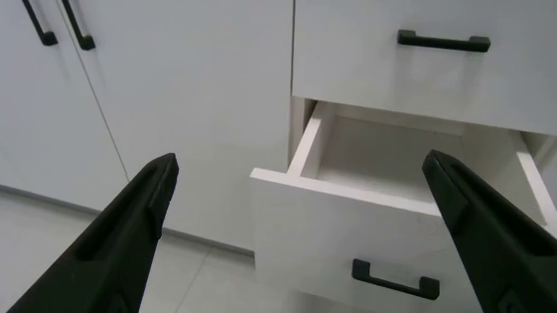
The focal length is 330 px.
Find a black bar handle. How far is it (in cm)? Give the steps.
Position in the image: (478, 43)
Opposite edges: (397, 37), (490, 45)
Size in pixels = √((490 − 397)² + (45 − 37)²) = 93 px
Physical size ≈ 10.3 cm
Depth = focal length × physical size ÷ size in pixels = 330 × 10.3 ÷ 93 = 36.5 cm
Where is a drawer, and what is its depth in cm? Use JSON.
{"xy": [520, 87], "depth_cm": 40.5}
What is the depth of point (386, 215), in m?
0.34
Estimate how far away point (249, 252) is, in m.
0.83
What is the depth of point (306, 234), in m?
0.40
